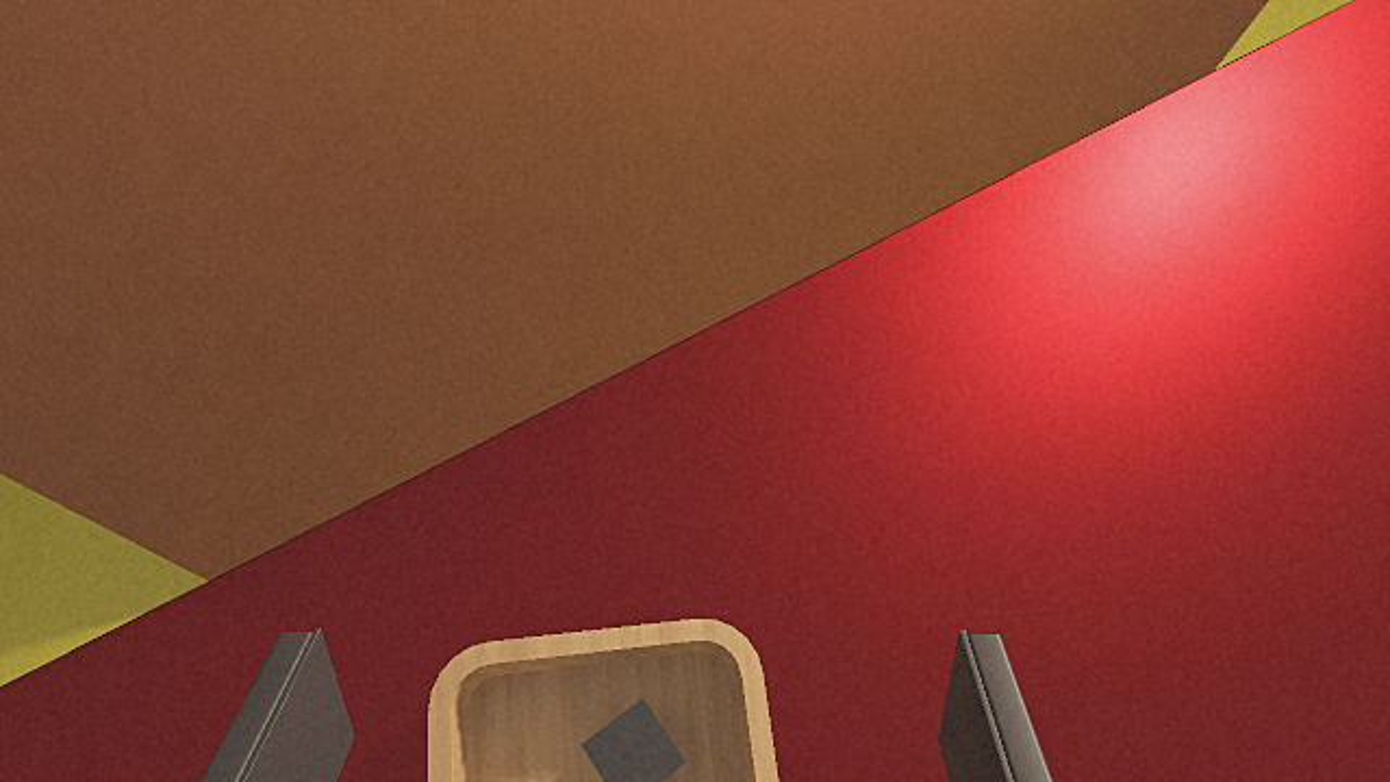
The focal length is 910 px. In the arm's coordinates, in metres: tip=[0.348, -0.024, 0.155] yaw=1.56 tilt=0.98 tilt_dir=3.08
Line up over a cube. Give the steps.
Cube: at (633, 748)
Spot straight below the gripper: (640, 760)
Gap right in the picture: about -0.003 m
Gap up in the picture: about 0.004 m
Picture right, in the arm's axes = (cos(yaw), sin(yaw)) = (cos(1.56), sin(1.56)) = (0.011, 1.000)
Picture up, in the arm's axes = (-sin(yaw), cos(yaw)) = (-1.000, 0.011)
Move = gap right * picture right + gap up * picture up = -0.003 * (0.011, 1.000) + 0.004 * (-1.000, 0.011) = (-0.004, -0.003) m
Goal = tip + move = (0.348, -0.024) + (-0.004, -0.003) = (0.344, -0.027) m
Length of the move = sqrt((-0.004)^2 + (-0.003)^2) = 0.005 m
Lined up already (within 0.02 m)? 0.005 < 0.02, so yes
